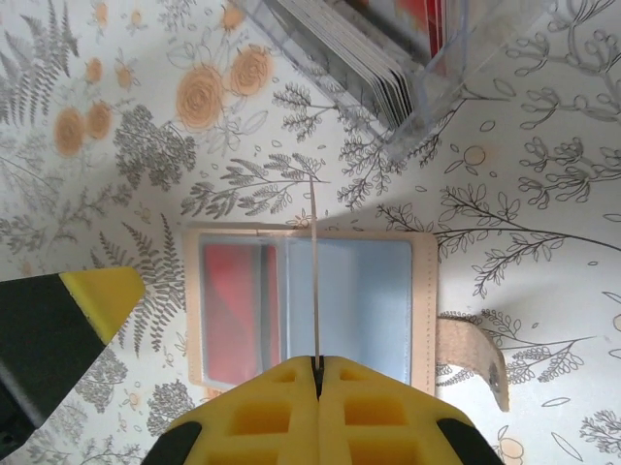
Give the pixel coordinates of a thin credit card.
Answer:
(315,281)

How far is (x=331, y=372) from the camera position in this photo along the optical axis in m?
0.081

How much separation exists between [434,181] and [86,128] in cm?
27.6

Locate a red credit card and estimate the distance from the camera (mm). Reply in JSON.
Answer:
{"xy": [233, 310], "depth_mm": 238}

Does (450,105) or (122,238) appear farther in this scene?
(122,238)

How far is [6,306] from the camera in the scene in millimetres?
140

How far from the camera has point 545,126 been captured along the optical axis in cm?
15.7

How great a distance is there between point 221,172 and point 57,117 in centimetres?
19.0

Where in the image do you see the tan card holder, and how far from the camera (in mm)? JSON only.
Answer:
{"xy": [424, 300], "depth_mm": 181}

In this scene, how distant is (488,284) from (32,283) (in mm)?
190

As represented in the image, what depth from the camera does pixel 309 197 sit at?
0.211 meters

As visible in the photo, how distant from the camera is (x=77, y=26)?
0.303m

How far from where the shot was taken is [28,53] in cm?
33.7

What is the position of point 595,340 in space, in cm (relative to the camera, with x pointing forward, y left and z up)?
(15.2, -11.5, -4.4)

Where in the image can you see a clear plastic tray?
(427,77)

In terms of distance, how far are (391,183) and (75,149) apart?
10.59 inches

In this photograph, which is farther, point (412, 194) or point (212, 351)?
point (212, 351)

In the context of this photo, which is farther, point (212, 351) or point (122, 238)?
point (122, 238)

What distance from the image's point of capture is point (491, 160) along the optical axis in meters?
0.168

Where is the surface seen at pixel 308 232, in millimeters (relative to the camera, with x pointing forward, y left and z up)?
(212, 3, 0)

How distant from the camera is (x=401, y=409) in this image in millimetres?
68
